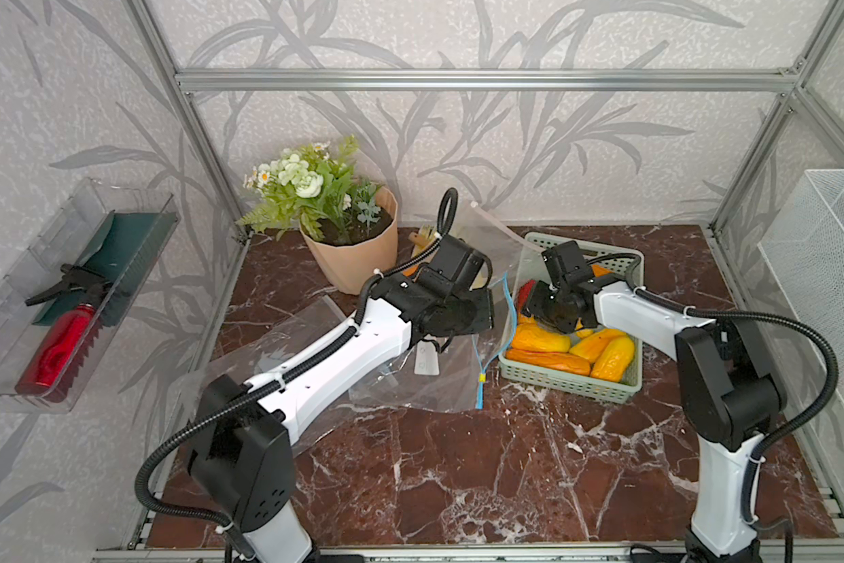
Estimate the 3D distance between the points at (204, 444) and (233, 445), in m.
0.029
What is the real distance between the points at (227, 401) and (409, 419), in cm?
50.7
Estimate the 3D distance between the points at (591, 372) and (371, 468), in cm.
43.1
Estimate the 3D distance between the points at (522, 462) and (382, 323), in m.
0.462
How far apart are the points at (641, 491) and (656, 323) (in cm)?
38.4
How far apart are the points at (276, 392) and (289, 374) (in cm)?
2.2
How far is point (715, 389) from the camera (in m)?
0.534
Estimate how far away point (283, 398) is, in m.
0.465
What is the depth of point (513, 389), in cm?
95.6
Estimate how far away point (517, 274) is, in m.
1.030
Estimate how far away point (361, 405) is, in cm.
92.8
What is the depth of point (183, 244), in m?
1.035
